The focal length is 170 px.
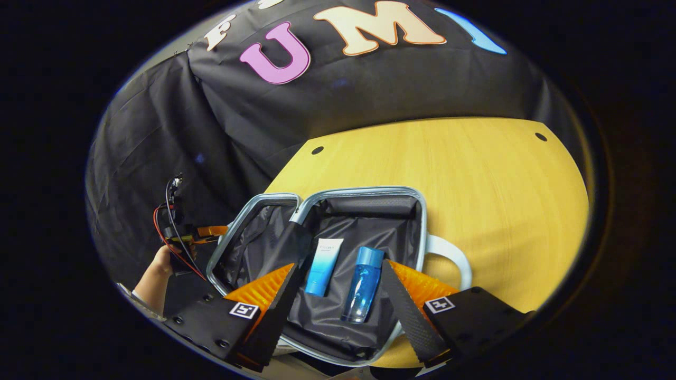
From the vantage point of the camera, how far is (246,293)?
8.2 centimetres

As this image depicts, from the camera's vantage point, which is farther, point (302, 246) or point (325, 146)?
point (325, 146)

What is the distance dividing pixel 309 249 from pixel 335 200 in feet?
0.411

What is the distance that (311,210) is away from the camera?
0.337 m

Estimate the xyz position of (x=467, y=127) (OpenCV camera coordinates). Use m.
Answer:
(0.447, -0.259, 0.413)

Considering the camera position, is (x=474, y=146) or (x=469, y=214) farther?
(x=474, y=146)

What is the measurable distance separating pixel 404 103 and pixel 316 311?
71.7 centimetres

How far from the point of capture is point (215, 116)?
62.9 centimetres

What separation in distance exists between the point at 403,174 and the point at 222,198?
0.843 metres

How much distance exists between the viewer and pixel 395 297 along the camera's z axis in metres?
0.086

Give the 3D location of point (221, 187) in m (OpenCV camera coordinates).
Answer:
(-0.586, -0.042, 0.712)

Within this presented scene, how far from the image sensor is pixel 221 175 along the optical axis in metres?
0.692

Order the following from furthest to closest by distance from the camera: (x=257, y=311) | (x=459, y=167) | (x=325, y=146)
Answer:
(x=325, y=146)
(x=459, y=167)
(x=257, y=311)

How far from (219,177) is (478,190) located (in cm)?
97.7

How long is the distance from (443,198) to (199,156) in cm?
93.0

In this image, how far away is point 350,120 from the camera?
0.603m

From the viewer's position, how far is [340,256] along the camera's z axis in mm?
296

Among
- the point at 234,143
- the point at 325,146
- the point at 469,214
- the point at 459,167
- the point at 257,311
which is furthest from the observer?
the point at 234,143

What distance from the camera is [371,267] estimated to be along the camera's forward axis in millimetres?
229

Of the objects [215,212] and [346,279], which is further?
[215,212]

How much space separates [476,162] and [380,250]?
1.150 feet

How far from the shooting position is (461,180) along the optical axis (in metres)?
0.309

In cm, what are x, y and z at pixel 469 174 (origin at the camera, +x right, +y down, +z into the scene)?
(30.9, -5.2, 30.7)
